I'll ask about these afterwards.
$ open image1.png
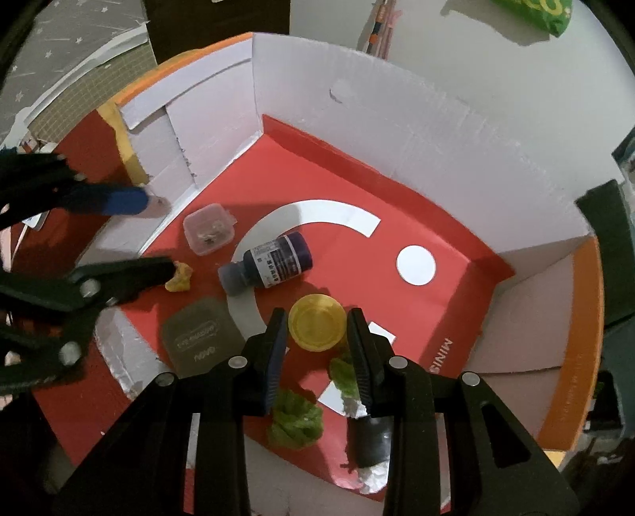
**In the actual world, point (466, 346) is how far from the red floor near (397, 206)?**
Roughly 128 mm in a straight line.

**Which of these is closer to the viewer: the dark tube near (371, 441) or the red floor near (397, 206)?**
The dark tube, I think.

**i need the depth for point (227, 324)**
144 mm from the camera.

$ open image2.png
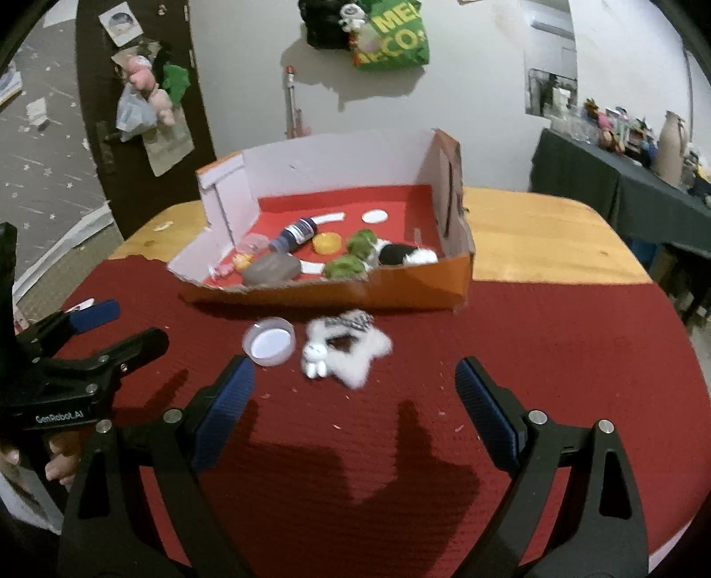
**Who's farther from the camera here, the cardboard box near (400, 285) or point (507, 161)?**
Point (507, 161), by depth.

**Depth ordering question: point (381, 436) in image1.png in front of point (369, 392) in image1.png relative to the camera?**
Nope

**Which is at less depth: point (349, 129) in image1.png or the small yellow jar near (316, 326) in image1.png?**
The small yellow jar near (316, 326) in image1.png is closest.

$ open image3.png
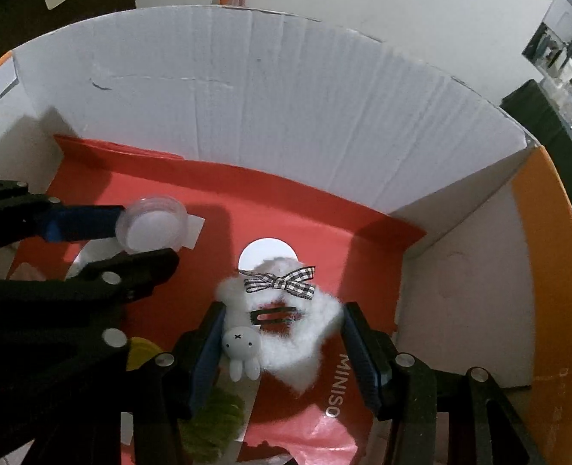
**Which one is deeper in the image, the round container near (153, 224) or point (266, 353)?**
The round container near (153, 224), I'd say.

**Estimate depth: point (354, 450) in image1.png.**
Maybe 120 mm.

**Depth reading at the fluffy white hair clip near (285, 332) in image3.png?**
Around 105 mm.

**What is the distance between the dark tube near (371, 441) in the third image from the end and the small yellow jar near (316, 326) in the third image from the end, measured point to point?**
It's about 85 mm.

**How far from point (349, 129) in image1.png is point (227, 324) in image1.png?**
181 mm or so.

